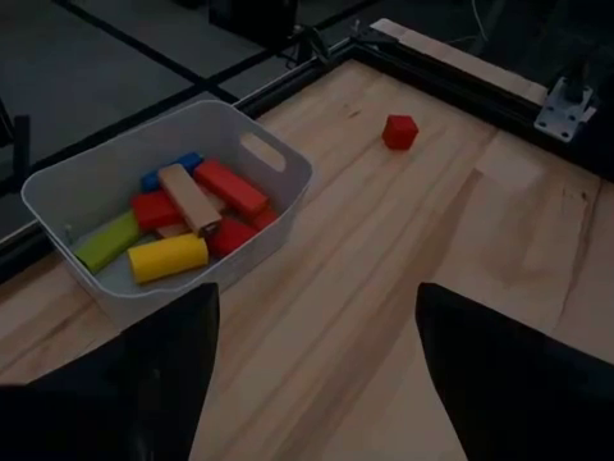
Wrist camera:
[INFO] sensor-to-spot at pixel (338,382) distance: 31.8 cm.
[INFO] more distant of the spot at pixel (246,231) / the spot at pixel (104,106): The spot at pixel (104,106).
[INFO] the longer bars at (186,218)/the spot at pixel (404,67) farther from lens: The spot at pixel (404,67).
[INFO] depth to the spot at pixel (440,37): 284.4 cm.
